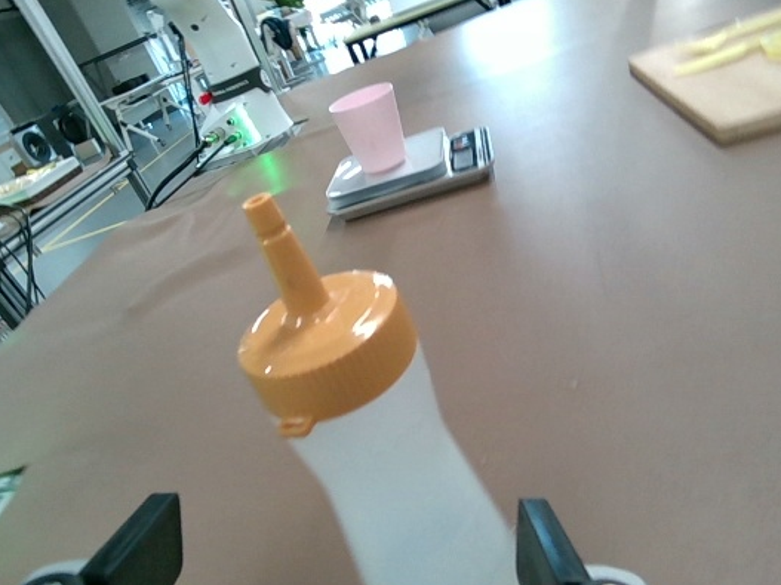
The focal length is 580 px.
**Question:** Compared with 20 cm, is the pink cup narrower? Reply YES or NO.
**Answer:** YES.

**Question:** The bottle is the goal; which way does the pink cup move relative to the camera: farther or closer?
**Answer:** Closer.

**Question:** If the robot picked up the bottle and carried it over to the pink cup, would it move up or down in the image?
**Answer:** Up.

